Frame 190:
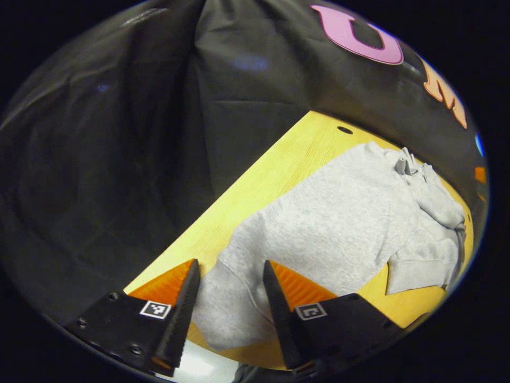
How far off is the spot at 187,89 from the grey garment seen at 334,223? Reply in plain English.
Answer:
The grey garment seen at 334,223 and the spot at 187,89 sit about 0.552 m from each other.
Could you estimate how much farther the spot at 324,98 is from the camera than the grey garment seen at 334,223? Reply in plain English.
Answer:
Taking the grey garment seen at 334,223 as the reference, the spot at 324,98 is farther away by 0.307 m.
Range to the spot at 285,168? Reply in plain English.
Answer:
From the viewpoint of this photo, the spot at 285,168 is 0.268 m away.
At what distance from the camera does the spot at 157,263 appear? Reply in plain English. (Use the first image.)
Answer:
Measured from the camera, the spot at 157,263 is 0.128 m away.
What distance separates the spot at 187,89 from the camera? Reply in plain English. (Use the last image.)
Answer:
Measured from the camera, the spot at 187,89 is 0.411 m away.
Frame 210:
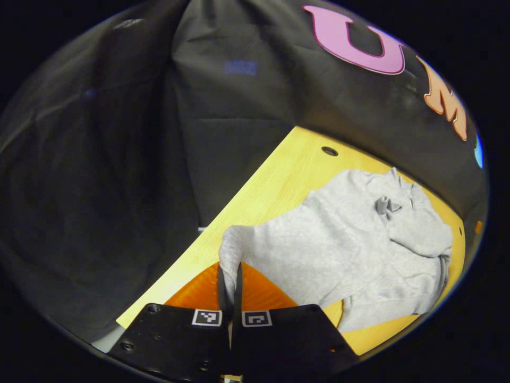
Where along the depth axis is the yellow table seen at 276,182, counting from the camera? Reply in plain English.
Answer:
The yellow table seen at 276,182 has a depth from the camera of 0.331 m.
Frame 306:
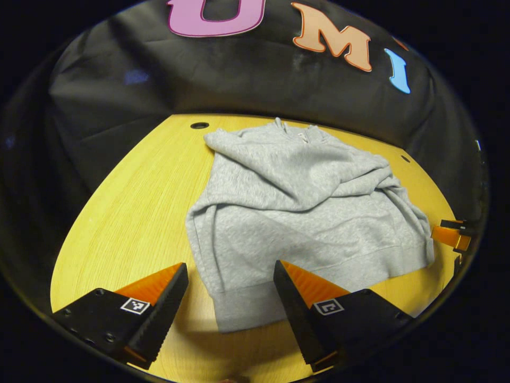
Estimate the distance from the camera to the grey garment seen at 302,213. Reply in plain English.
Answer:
From the lens, the grey garment seen at 302,213 is about 0.221 m away.
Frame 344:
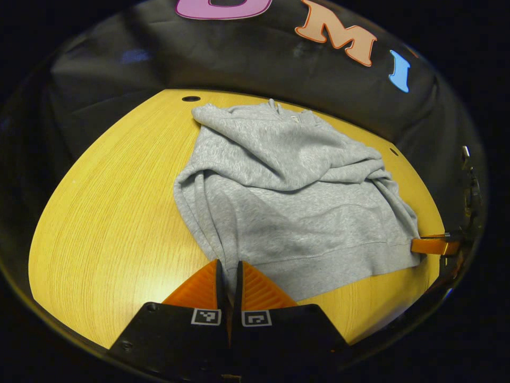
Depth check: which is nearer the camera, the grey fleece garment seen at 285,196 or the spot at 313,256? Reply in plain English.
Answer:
Between the grey fleece garment seen at 285,196 and the spot at 313,256, the one more in the foreground is the spot at 313,256.
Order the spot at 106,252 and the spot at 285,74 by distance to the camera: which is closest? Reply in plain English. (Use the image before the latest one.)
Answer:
In the comparison between the spot at 106,252 and the spot at 285,74, the closer to the camera is the spot at 106,252.
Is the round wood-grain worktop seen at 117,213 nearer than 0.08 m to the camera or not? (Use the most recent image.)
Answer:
No.
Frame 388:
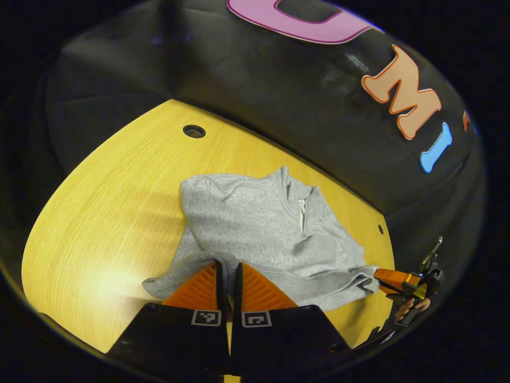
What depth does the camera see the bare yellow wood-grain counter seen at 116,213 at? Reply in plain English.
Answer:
The image puts the bare yellow wood-grain counter seen at 116,213 at a depth of 0.170 m.
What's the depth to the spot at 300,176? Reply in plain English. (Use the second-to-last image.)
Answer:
Seen from the camera, the spot at 300,176 lies at a depth of 0.212 m.
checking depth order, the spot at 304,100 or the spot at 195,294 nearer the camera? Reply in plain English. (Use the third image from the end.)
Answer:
For the spot at 304,100 versus the spot at 195,294, closer to the camera is the spot at 195,294.
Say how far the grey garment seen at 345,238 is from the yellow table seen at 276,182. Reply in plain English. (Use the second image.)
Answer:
A straight line from the grey garment seen at 345,238 to the yellow table seen at 276,182 would be 0.178 m long.
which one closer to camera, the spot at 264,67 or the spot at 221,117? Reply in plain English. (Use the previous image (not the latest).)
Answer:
Comparing the spot at 264,67 and the spot at 221,117, the smaller distance from the camera belongs to the spot at 221,117.
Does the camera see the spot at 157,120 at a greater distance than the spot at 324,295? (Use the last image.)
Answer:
Yes.
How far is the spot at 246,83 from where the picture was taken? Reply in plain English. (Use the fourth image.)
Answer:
The spot at 246,83 appears at a camera distance of 0.434 m.
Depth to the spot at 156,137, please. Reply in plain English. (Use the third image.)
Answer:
The z-distance from the camera to the spot at 156,137 is 0.367 m.
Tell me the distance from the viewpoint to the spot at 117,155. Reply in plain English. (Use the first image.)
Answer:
The camera is separated from the spot at 117,155 by 0.267 m.
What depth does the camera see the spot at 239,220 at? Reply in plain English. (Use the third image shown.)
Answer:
The spot at 239,220 is at a depth of 0.192 m.
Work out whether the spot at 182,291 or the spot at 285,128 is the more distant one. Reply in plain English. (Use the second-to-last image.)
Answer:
In terms of distance to the camera, between the spot at 182,291 and the spot at 285,128 the larger belongs to the spot at 285,128.
